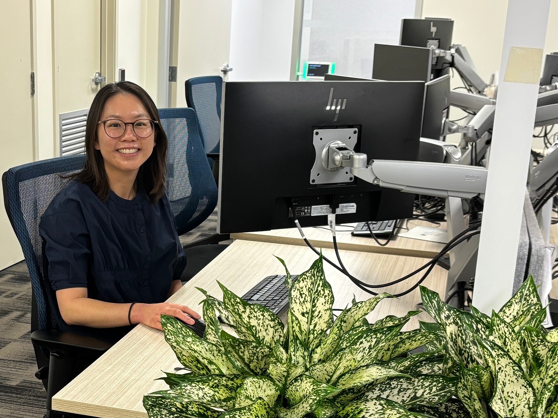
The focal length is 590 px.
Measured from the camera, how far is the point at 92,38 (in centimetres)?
385

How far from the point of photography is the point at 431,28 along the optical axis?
3160 mm

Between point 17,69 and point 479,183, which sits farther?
point 17,69

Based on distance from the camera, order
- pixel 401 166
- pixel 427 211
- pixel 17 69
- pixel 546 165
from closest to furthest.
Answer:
pixel 401 166, pixel 546 165, pixel 427 211, pixel 17 69

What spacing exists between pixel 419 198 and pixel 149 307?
5.01 ft

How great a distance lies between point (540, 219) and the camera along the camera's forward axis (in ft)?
6.84

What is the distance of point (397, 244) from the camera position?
6.56 ft

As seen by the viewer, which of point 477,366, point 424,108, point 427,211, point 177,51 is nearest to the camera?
point 477,366

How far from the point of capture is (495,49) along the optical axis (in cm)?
570

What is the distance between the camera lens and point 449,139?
5.81 metres

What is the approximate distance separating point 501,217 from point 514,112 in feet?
0.43

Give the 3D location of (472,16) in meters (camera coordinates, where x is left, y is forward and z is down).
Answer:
(-1.90, 5.72, -1.89)

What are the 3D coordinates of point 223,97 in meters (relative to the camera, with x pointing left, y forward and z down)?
(0.12, 1.25, -0.24)

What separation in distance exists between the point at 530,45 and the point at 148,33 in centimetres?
434

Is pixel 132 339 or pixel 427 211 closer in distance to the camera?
pixel 132 339

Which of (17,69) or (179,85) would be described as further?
(179,85)

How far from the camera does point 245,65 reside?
20.7 feet

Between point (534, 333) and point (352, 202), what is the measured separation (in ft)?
2.75

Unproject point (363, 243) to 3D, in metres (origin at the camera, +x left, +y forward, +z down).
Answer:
(-0.29, 2.00, 0.12)

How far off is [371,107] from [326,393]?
95 centimetres

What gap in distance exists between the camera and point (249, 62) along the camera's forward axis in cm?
637

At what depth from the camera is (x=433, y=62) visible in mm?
2979

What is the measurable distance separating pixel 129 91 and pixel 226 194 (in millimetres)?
475
